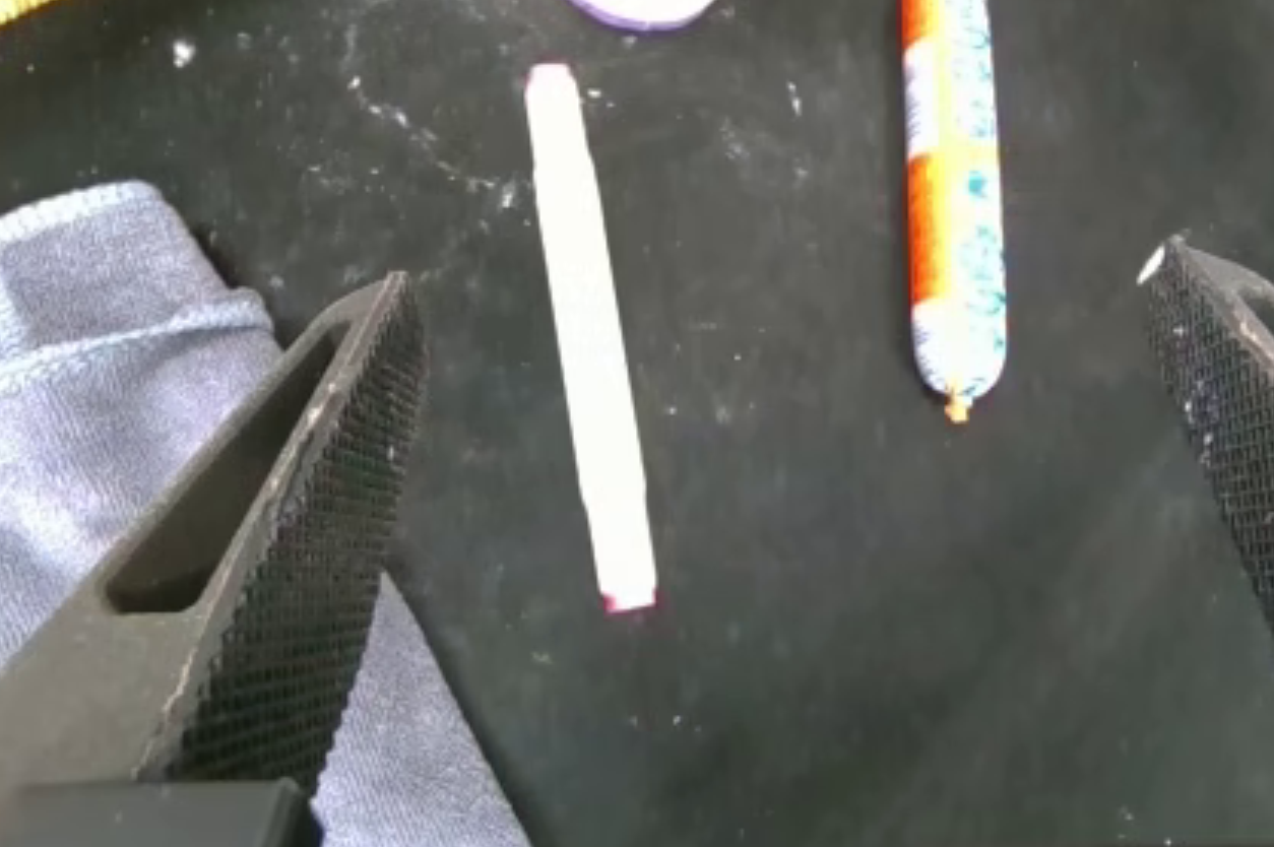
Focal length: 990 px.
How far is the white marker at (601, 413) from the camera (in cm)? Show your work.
True size ≈ 15.6 cm
Edge pixels: (547, 64), (631, 606)
Size in pixels = √((631 - 547)² + (606 - 64)²) = 548 px
Depth = focal length · true size / size in pixels = 990 · 15.6 / 548 = 28.2 cm
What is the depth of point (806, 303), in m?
0.30
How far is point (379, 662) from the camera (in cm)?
21.4
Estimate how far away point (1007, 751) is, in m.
0.28
